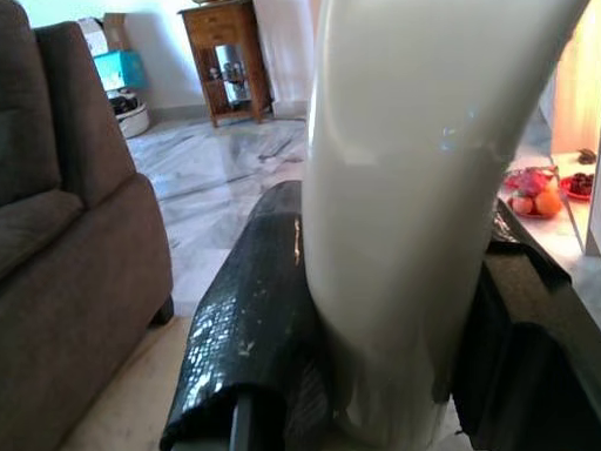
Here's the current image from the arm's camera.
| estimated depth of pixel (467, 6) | 6.9 centimetres |
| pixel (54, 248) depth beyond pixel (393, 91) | 86.9 centimetres |
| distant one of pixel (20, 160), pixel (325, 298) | pixel (20, 160) |
